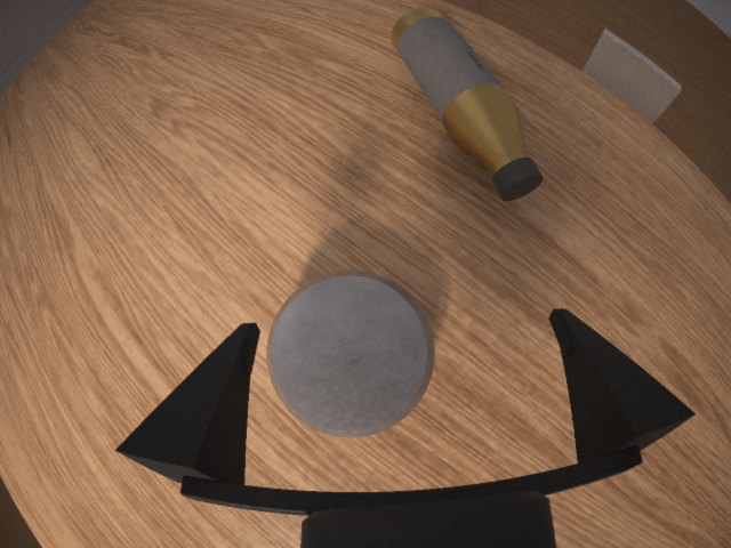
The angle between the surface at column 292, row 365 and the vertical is 90 deg.
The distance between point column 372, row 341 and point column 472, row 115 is 5.6 in.
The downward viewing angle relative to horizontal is 74 deg.
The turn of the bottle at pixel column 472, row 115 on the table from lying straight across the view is 72 deg.
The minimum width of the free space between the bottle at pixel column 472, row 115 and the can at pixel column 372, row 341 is 3.3 in.
